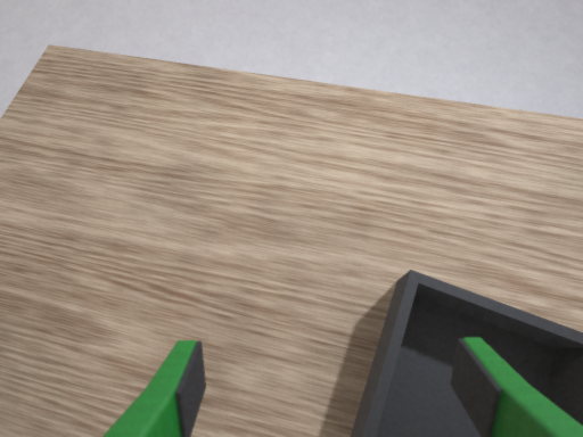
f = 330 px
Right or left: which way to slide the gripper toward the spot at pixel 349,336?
Right
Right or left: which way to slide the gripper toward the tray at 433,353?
Right
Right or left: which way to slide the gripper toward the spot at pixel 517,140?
Right
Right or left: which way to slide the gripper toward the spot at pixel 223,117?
Left
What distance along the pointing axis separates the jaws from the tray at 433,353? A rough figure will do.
6 cm
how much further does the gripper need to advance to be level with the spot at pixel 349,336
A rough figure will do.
7 cm
